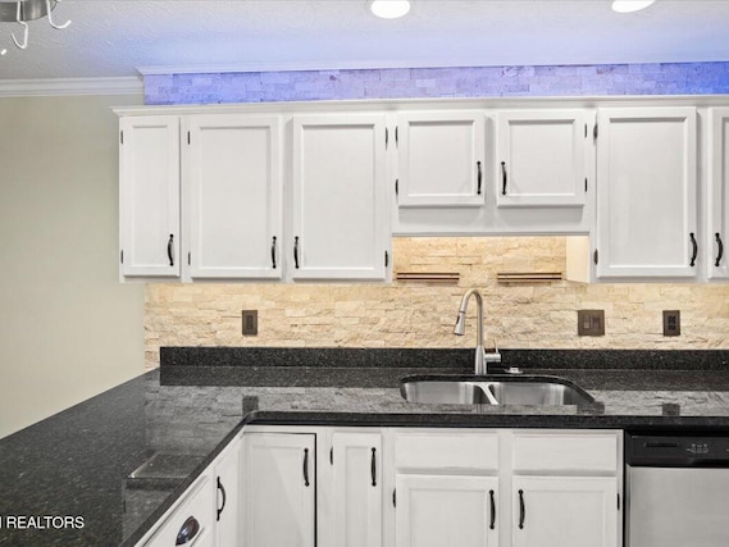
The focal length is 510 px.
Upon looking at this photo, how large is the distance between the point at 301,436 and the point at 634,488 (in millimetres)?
1166

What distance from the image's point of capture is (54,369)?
272cm

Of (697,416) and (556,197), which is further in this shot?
(556,197)

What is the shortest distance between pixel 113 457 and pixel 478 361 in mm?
1507

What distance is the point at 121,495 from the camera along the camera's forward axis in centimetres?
117

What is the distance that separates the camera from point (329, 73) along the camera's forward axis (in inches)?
99.9

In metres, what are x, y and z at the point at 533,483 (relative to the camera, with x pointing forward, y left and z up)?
(1.78, -0.59, -0.73)

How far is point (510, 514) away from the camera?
1.79 meters

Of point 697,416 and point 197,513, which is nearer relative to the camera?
point 197,513

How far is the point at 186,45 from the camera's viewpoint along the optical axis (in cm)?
233

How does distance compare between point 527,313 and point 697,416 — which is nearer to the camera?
point 697,416

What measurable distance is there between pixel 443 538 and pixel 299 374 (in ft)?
3.11

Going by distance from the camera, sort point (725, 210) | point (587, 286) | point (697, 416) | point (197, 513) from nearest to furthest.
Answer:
point (197, 513), point (697, 416), point (725, 210), point (587, 286)

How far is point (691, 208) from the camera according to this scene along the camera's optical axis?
2098 millimetres

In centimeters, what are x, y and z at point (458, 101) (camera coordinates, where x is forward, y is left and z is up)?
(217, -40, 73)

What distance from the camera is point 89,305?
2697 millimetres

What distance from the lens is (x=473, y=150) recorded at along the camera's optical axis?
2.16 m

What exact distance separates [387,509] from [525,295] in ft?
3.94

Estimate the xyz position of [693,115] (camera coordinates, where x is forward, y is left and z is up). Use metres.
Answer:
(2.09, -1.36, 0.65)

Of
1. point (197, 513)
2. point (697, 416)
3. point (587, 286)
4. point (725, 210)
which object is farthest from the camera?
point (587, 286)

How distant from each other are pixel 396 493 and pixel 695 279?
1505 mm

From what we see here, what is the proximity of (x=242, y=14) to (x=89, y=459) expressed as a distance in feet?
5.47

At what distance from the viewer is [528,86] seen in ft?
8.11
